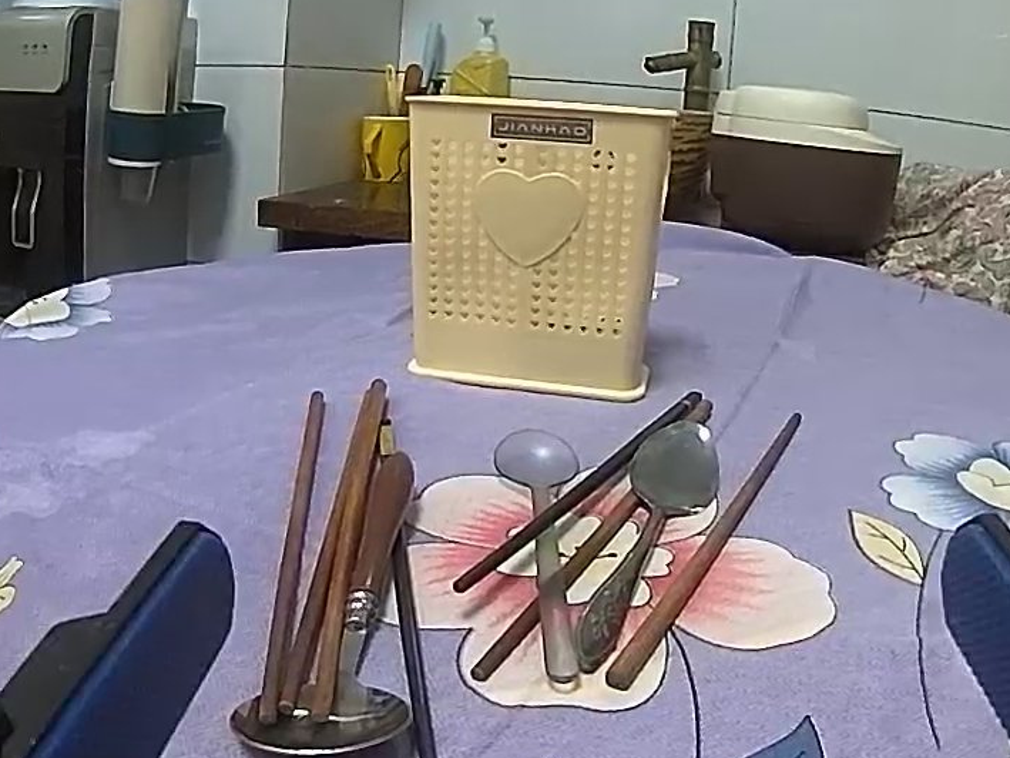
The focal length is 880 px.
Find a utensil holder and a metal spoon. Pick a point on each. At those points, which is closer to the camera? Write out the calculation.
Utensil holder: pixel (533, 198), depth ~ 45.3 cm
Metal spoon: pixel (533, 456), depth ~ 36.7 cm
Compare the depths: 36.7 < 45.3
Closer: metal spoon
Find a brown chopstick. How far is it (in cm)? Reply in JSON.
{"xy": [668, 603], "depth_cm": 27.6}
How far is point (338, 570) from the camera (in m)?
0.271
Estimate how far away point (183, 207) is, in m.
1.202
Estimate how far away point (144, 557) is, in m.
0.269
